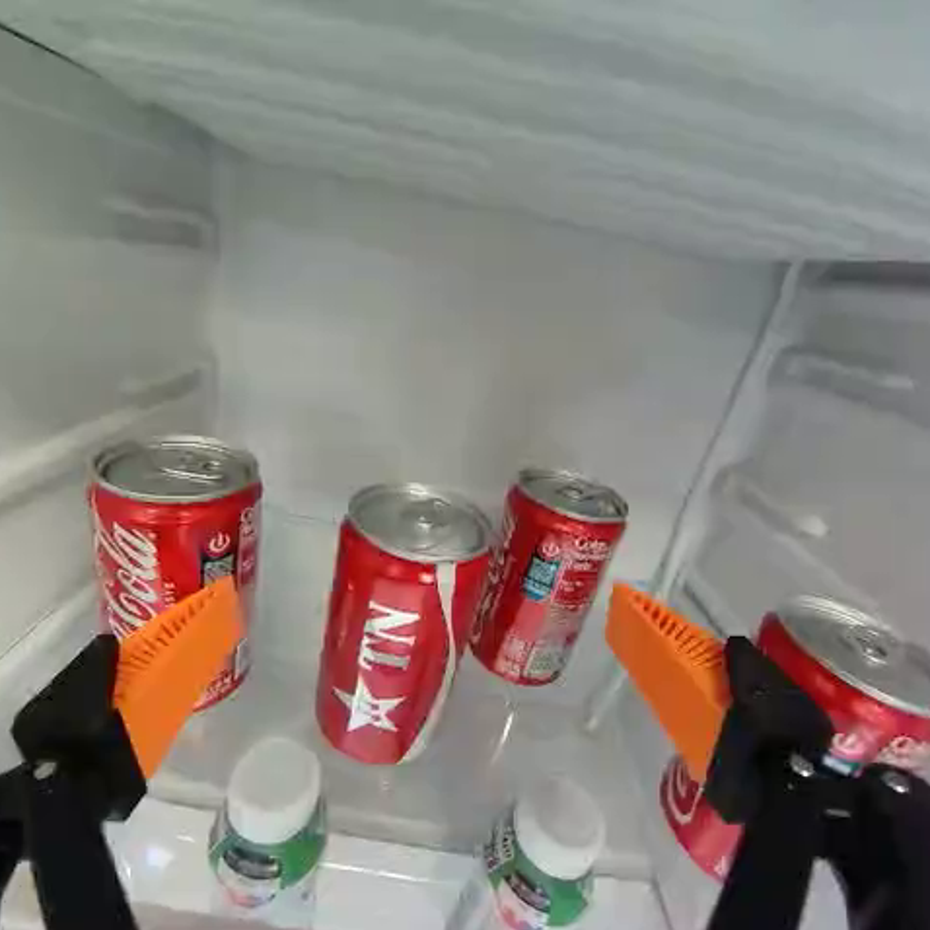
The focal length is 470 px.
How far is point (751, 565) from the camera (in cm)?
30.3
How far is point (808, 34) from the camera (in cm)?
6.3
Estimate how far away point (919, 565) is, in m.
0.20
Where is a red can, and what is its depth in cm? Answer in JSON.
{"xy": [388, 652], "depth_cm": 16.3}
